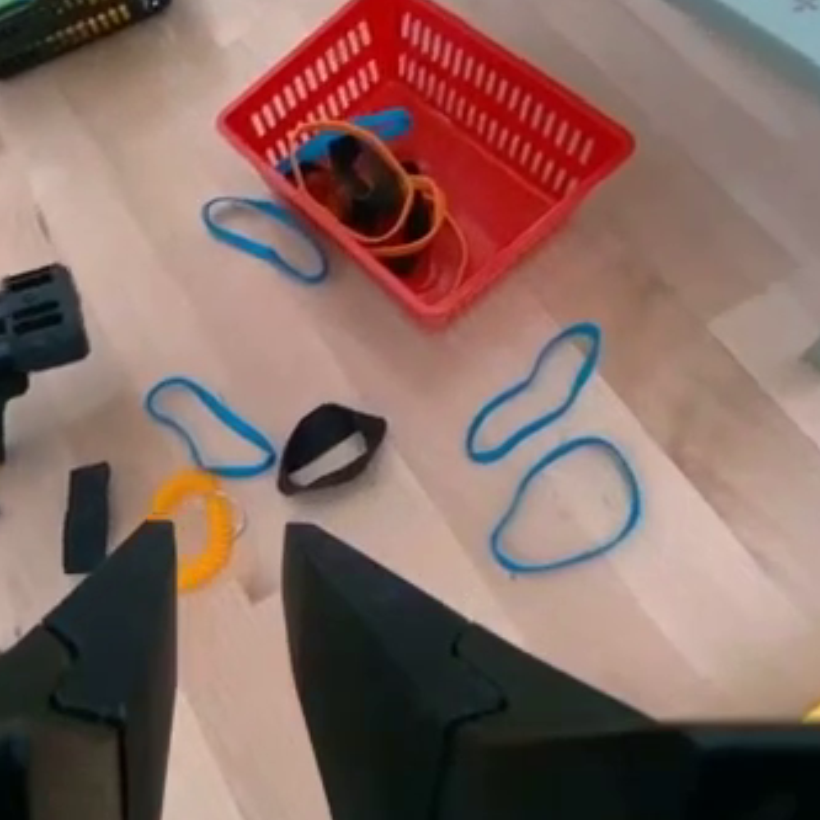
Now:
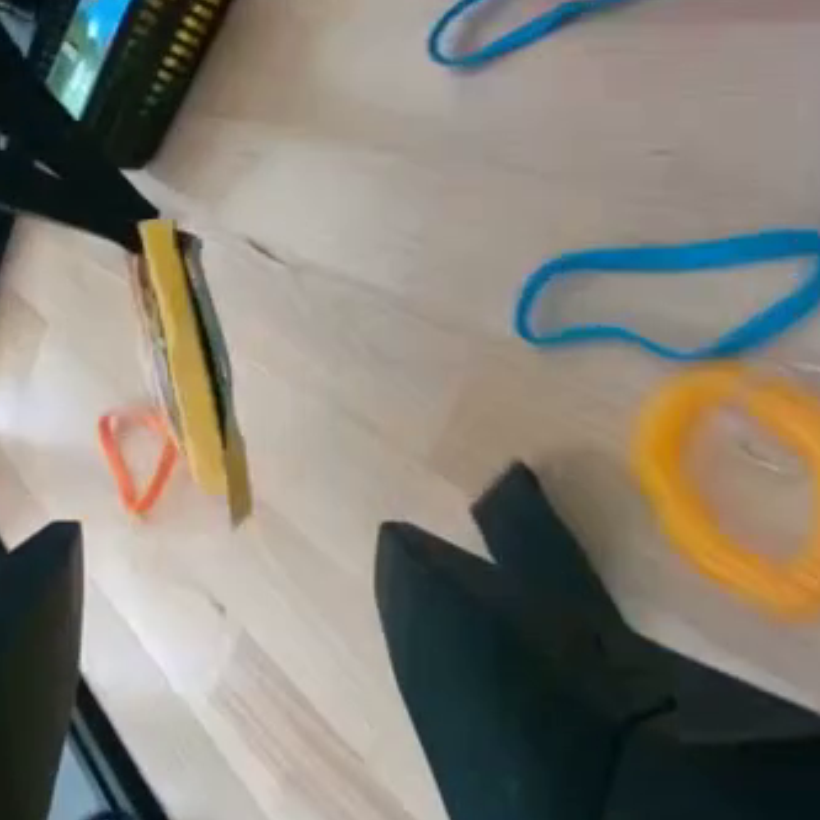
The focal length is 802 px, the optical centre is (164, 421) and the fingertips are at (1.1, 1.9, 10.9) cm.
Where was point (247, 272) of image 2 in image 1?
[25, 231]
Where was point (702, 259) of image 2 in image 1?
[236, 425]
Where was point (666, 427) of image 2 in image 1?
[176, 488]
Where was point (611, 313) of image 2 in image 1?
[190, 423]
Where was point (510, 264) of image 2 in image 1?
[168, 363]
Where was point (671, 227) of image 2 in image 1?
[237, 400]
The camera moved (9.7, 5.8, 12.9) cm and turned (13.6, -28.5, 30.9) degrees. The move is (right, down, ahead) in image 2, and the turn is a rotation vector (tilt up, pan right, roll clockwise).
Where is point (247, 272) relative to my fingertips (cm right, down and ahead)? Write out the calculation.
Same point in image 1: (25, 231)
Lens distortion: small
With the camera's turn undone = (25, 231) rotated by (-13.6, 28.5, -30.9) degrees = (387, 408)
Disparity in x = 387 - 247 = 140 px
Pixels from centre = 387 - 164 = 223 px
Depth = (focal length * move right - pixels from centre * move ahead) / disparity = (802 * 9.7 - 223 * 12.9) / 140 = (7779.4 - 2876.7) / 140 = 4902.7 / 140 = 35.0 cm
Right of the camera = (x - centre x) * depth / focal length = (247 - 164) * 35.0 / 802 = 3.6 cm
Down from the camera = (y - centre y) * depth / focal length = (272 - 421) * 35.0 / 802 = -6.5 cm
From the fingertips = (right, down, depth) - fingertips = (3.6, -6.5, 35.0) - (1.1, 1.9, 10.9) = (2.5, -8.4, 24.1) cm
Would closing now pinch that exact spot? no
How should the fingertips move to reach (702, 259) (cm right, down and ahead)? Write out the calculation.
Same point in image 1: (236, 425)
Lens distortion: small
With the camera's turn undone = (236, 425) rotated by (-13.6, 28.5, -30.9) degrees = (731, 462)
Disparity in y = 462 - 259 = 203 px
Pixels from centre = 462 - 421 = 41 px
Depth = (focal length * move down - pixels from centre * move ahead) / disparity = (802 * 5.8 - 41 * 12.9) / 203 = (4651.6 - 528.9) / 203 = 4122.7 / 203 = 20.3 cm
Right of the camera: about 13.8 cm
Down from the camera: about -4.1 cm
From the fingertips = (right, down, depth) - fingertips = (13.8, -4.1, 20.3) - (1.1, 1.9, 10.9) = (12.7, -6.0, 9.4) cm
Would closing now pinch that exact spot? no
